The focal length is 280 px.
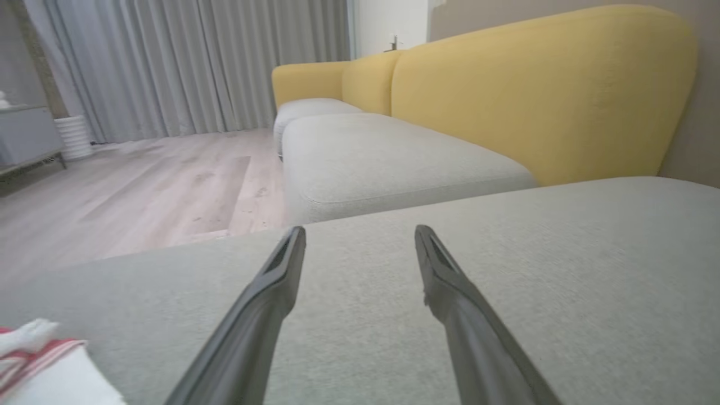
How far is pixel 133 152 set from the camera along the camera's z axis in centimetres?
250.1

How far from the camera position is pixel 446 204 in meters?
0.385

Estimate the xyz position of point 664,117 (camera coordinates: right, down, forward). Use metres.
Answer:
(0.671, -0.213, 0.566)

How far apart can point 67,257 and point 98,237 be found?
0.488 feet

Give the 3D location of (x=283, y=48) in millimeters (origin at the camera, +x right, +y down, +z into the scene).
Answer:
(-879, -1917, 3117)

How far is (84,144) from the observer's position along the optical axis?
236.8 cm

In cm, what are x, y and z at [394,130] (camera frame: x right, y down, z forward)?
(11.7, -28.5, 93.2)

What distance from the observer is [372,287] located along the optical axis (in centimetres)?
22.9

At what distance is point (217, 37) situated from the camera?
9.515ft

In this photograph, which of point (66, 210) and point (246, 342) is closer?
point (246, 342)

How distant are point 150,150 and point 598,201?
3.256 meters

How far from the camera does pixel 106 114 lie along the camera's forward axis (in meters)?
2.879

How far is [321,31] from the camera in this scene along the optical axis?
3.160m

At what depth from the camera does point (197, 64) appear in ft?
9.667

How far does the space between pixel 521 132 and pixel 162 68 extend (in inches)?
142.03

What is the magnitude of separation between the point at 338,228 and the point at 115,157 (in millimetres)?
3003

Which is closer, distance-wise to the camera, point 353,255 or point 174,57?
point 353,255

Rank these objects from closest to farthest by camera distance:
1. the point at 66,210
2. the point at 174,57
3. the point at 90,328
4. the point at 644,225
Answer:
the point at 90,328 < the point at 644,225 < the point at 66,210 < the point at 174,57

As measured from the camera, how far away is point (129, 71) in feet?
9.160

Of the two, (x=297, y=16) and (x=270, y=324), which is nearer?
(x=270, y=324)

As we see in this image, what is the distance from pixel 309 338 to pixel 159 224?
1300mm

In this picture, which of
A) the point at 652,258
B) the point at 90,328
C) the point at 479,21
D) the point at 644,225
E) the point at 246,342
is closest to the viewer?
the point at 246,342

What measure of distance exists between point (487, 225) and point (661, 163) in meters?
0.713
